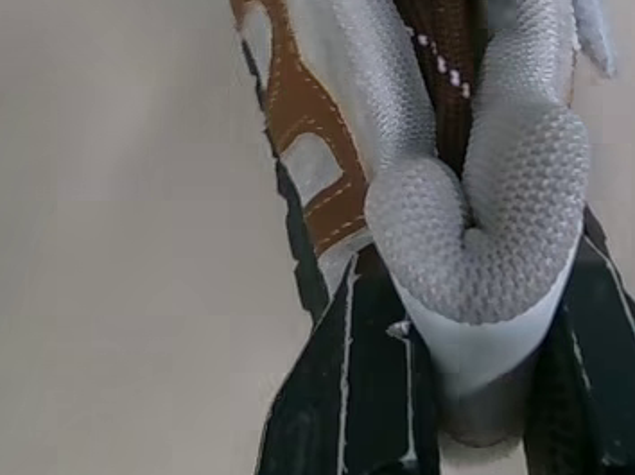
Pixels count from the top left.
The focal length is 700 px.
Estimate how far from the lens the white-and-brown sneaker at (x=519, y=47) is. Answer in cm.
8.2 cm.
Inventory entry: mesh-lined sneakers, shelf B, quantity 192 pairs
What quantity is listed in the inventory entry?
The entry lists 192 pairs.
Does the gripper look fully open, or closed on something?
It looks closed on part of a shoe.
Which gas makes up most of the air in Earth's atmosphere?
Nitrogen makes up most of Earth's atmosphere.
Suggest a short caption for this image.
Gripper holding a sneaker by its heel
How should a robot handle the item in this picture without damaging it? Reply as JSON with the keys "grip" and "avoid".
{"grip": "hold the padded heel firmly but gently", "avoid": "crushing the collar or scraping the material"}
Please estimate how far the spot at pixel (x=427, y=334) lies from the white-and-brown sneaker at (x=519, y=47). Answer in cm.
3.9 cm.
